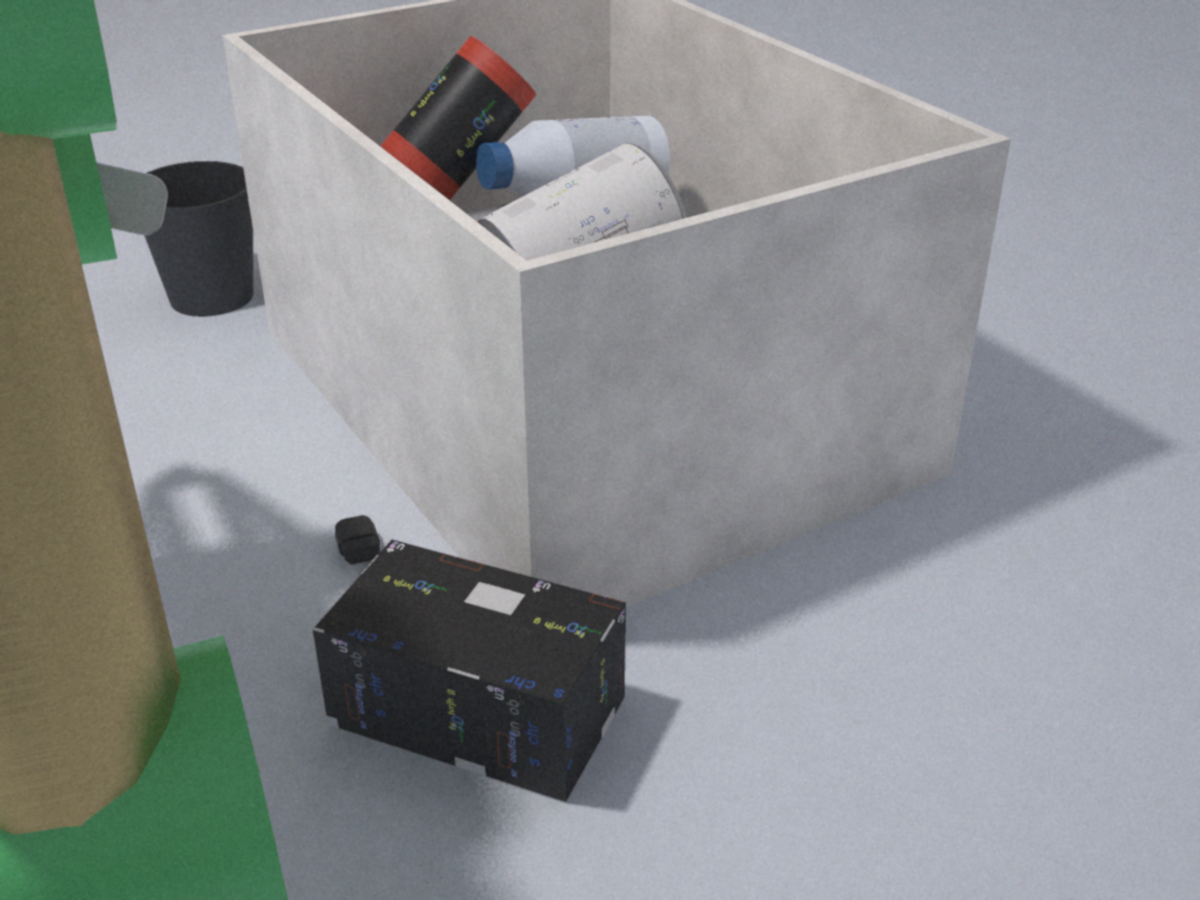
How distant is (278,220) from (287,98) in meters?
0.11

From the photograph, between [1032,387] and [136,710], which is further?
[1032,387]

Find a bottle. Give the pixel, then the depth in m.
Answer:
(459, 117), 0.874 m

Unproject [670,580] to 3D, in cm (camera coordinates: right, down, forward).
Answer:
(3.9, 7.3, 74.5)

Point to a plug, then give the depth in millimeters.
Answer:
[357, 539], 765 millimeters

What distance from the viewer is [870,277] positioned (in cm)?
71.1

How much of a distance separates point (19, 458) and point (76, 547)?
0.03 meters

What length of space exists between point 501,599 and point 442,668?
0.05 m

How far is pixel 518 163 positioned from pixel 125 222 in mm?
323

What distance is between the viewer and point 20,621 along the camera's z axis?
0.975 ft

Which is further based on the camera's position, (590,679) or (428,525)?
(428,525)

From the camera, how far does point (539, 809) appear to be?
619 millimetres

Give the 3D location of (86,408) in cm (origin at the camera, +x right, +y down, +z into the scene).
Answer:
(-11.5, -0.9, 30.0)

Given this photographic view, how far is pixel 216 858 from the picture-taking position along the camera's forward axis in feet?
1.08

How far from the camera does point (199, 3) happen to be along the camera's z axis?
5.578ft

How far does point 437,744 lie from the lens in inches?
25.04

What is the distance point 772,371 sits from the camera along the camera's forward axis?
70.6 centimetres

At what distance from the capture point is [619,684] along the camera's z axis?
26.11 inches

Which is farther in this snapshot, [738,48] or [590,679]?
[738,48]
